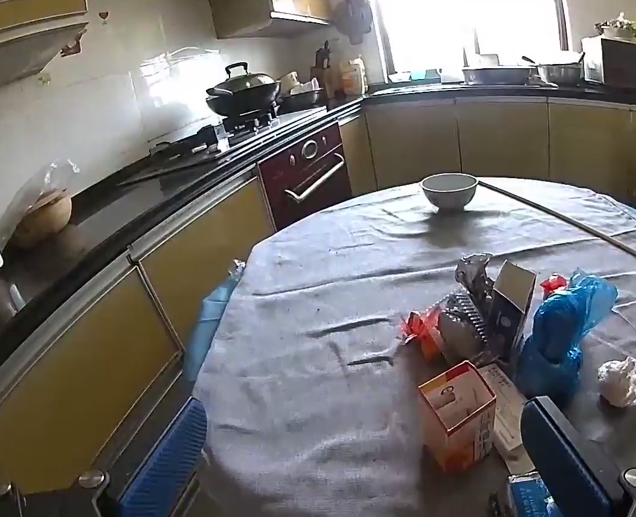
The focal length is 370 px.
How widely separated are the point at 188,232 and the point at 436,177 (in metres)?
0.516

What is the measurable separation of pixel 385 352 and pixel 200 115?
55.85 inches

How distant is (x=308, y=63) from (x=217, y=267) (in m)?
1.808

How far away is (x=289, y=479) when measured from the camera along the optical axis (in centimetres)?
28.9

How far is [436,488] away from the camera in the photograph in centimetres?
24.8

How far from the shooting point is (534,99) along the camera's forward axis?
4.340 ft

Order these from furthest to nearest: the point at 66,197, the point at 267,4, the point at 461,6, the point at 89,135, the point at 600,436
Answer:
the point at 461,6 → the point at 267,4 → the point at 89,135 → the point at 66,197 → the point at 600,436

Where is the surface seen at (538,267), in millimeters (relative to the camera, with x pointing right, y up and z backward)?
(322, -7, -477)

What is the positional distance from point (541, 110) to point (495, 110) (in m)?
0.213

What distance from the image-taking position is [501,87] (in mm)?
1385

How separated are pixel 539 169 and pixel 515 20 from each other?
103.6 cm

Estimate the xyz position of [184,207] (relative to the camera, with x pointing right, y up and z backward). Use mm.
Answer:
(-261, 102, -687)

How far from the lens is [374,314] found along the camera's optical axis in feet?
1.565

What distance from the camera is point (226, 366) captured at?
44.7 centimetres

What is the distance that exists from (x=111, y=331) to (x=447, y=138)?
154.4cm

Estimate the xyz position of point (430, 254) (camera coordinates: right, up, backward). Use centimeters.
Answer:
(18.0, 0.8, -57.6)

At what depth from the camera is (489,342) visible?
351 mm

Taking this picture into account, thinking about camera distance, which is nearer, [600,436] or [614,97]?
[600,436]

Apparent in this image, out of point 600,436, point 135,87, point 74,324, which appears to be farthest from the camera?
point 135,87

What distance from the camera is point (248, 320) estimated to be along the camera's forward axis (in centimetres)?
52.9

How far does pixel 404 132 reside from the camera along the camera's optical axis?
1639 mm

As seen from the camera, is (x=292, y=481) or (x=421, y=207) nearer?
(x=292, y=481)

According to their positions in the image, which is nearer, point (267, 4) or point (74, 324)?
point (74, 324)
